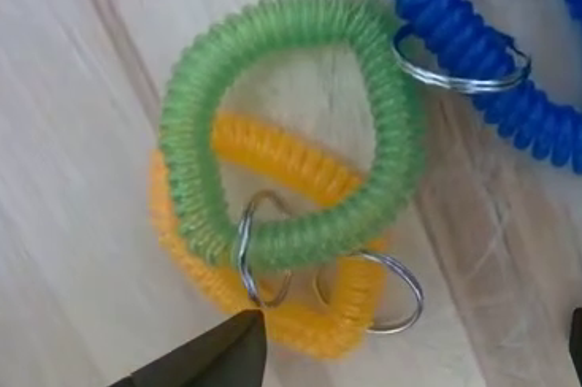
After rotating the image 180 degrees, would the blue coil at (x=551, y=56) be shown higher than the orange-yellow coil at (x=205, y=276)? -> No
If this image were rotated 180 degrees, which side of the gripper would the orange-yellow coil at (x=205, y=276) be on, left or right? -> Right
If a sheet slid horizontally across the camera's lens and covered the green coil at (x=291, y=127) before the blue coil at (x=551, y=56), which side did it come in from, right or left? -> Left
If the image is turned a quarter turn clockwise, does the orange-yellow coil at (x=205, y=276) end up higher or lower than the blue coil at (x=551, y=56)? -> Higher
